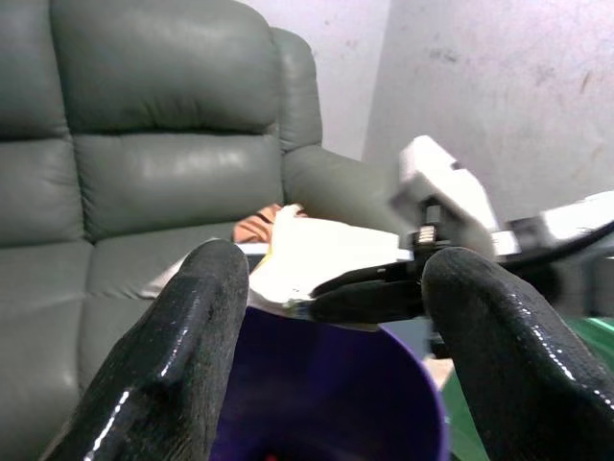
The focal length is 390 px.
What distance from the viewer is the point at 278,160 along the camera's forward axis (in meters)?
1.120

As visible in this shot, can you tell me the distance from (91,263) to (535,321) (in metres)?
0.916

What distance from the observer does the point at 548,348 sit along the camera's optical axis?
6.2 cm

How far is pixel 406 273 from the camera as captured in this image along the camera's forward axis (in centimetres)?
23.6

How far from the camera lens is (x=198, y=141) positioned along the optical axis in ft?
3.296

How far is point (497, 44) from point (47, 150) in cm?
119.2

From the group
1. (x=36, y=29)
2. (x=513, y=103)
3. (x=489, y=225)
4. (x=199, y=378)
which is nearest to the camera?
(x=199, y=378)

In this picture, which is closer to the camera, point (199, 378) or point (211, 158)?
point (199, 378)

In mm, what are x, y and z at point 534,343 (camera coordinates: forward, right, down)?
(63, 36, 18)

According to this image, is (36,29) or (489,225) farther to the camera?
(36,29)

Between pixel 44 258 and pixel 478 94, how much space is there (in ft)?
3.948

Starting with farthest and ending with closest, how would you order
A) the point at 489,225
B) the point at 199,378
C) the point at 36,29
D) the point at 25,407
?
1. the point at 36,29
2. the point at 25,407
3. the point at 489,225
4. the point at 199,378

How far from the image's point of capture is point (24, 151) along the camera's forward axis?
876 millimetres

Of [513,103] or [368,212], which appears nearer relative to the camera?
[368,212]

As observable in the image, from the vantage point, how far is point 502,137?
3.578ft

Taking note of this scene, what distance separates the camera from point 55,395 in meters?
0.547

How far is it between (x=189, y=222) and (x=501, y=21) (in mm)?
1002

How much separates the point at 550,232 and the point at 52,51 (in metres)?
1.046

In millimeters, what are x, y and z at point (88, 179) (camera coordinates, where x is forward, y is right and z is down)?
(912, -524, -121)

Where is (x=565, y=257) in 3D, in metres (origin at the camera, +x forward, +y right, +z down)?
(0.206, 0.136, 0.015)

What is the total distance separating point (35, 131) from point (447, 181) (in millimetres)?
996

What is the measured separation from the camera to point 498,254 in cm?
21.4

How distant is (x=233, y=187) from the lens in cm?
101.6
